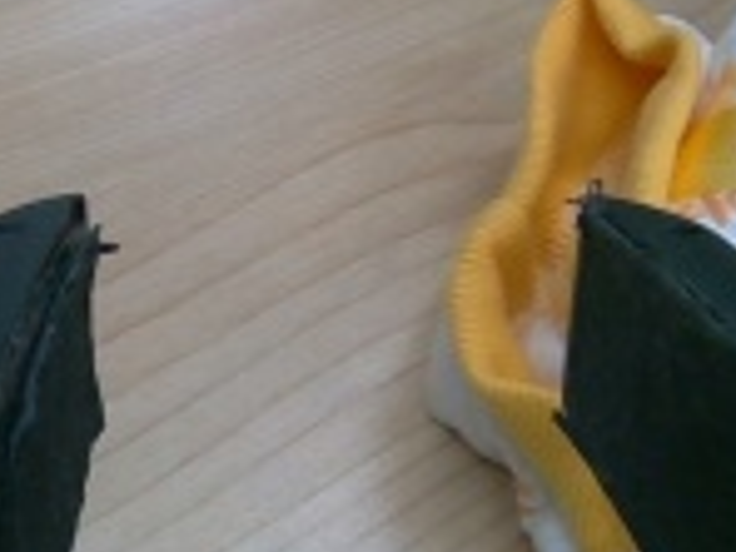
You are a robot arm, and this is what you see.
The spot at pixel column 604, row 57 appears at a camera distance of 0.210 m.
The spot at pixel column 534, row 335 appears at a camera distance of 0.189 m.
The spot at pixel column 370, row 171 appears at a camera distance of 0.233 m.
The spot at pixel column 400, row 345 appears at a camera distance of 0.210 m.
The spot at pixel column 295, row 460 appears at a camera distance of 0.192 m.
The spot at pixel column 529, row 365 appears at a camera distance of 0.182 m.
